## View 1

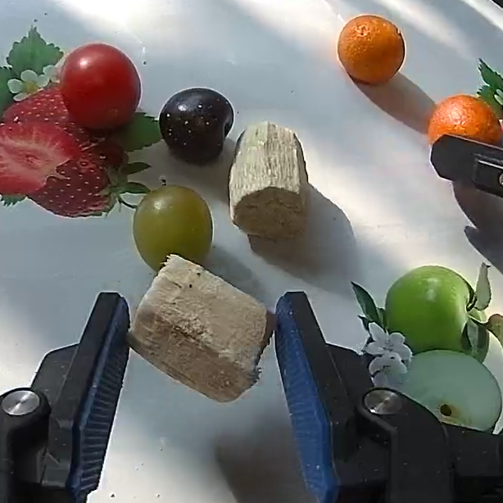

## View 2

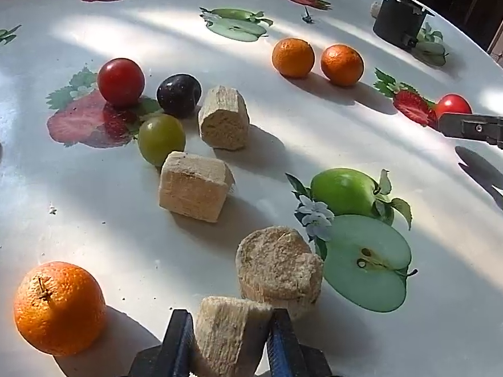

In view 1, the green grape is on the left.
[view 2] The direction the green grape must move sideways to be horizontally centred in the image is right.
